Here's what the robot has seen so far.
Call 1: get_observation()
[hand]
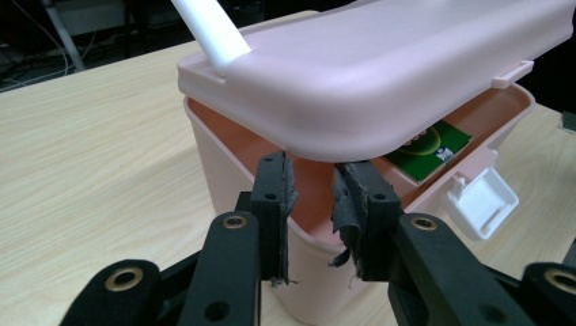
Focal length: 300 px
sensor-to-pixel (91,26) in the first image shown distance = 136.5 centimeters
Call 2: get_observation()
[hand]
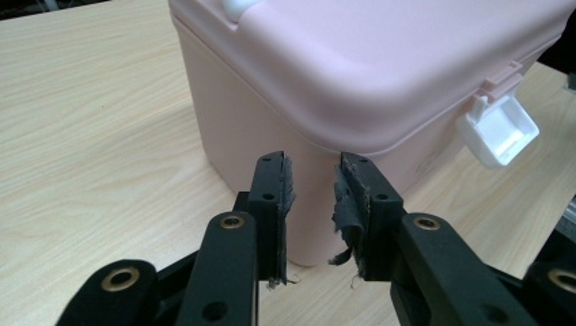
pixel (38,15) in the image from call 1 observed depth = 147.7 centimeters
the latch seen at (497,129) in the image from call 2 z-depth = 15.5 centimeters
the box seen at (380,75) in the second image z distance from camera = 10.3 centimeters
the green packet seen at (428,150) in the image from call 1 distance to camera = 24.1 centimeters
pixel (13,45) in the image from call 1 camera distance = 155.3 centimeters
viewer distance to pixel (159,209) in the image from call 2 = 22.6 centimeters
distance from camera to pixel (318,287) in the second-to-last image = 15.8 centimeters
